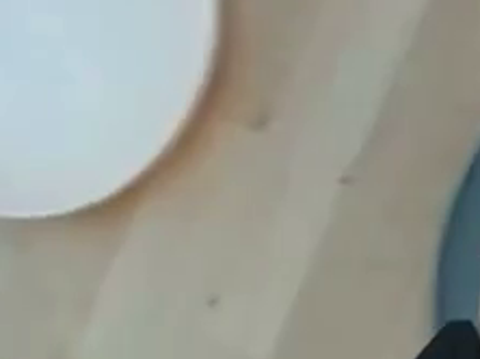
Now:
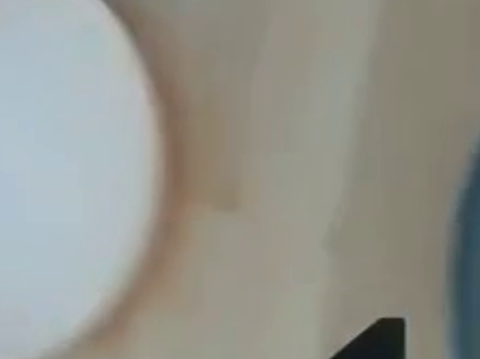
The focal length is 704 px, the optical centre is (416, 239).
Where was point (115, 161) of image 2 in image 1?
[162, 64]
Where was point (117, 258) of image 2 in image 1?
[140, 149]
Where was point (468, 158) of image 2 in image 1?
[476, 133]
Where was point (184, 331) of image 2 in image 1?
[187, 227]
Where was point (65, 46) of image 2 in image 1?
out of view
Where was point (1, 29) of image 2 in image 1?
out of view
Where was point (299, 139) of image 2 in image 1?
[335, 84]
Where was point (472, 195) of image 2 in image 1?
[477, 160]
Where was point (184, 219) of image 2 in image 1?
[213, 129]
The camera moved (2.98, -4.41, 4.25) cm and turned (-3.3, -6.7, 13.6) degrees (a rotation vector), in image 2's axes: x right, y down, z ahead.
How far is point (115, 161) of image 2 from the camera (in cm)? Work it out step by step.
In image 1: (162, 64)
Lens distortion: small
Corrected for the turn = (162, 64) rotated by (3.3, 6.7, -13.6) degrees = (211, 82)
Parallax in x = 211 − 115 = 96 px
Pixels from centre = 211 − 416 = -205 px
Depth = (focal length × move right − pixels from centre × move ahead) ÷ parallax = (704 × 2.98 − (-205) × 4.25) ÷ 96 = (2097.92 − (-871.25)) ÷ 96 = 2969.17 ÷ 96 = 30.9 cm
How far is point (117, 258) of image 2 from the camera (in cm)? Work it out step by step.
In image 1: (140, 149)
Lens distortion: small
Corrected for the turn = (140, 149) rotated by (3.3, 6.7, -13.6) degrees = (212, 168)
Parallax in x = 212 − 117 = 95 px
Pixels from centre = 212 − 416 = -204 px
Depth = (focal length × move right − pixels from centre × move ahead) ÷ parallax = (704 × 2.98 − (-204) × 4.25) ÷ 95 = (2097.92 − (-867)) ÷ 95 = 2964.92 ÷ 95 = 31.2 cm
